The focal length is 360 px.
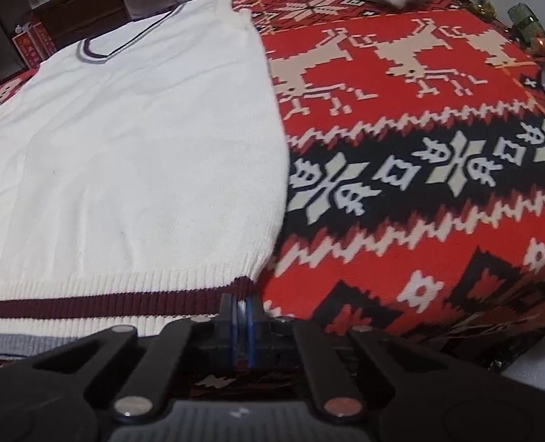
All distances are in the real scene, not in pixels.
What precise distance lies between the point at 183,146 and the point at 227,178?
0.055m

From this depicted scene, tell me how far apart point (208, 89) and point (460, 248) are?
0.807ft

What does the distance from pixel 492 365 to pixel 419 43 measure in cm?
38.5

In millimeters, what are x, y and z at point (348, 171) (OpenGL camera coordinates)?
(50, 32, -229)

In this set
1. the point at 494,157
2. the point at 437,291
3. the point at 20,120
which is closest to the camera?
the point at 437,291

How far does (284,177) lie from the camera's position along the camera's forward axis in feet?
0.746

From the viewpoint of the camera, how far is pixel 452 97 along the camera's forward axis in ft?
0.846

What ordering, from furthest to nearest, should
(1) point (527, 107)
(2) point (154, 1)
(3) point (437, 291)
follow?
(2) point (154, 1) → (1) point (527, 107) → (3) point (437, 291)

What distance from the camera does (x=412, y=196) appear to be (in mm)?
208

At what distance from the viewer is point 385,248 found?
191 millimetres

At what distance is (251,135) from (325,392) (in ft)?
0.719

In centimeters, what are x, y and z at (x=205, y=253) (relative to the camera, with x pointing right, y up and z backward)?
(-3.8, -1.9, -20.2)

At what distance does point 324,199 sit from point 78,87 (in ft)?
1.186

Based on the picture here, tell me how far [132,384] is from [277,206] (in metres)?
0.161

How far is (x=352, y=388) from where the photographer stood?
0.063m

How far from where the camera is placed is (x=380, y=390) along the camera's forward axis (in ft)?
0.214

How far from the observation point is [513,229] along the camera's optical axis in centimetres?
17.9

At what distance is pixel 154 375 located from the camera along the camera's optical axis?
0.064 metres

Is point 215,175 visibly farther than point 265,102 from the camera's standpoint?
No

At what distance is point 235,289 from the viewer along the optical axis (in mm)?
183

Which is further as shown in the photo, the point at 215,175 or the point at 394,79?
the point at 394,79

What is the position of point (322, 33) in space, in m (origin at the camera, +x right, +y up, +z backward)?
(0.059, 0.209, -0.360)

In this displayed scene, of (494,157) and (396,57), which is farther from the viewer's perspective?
(396,57)
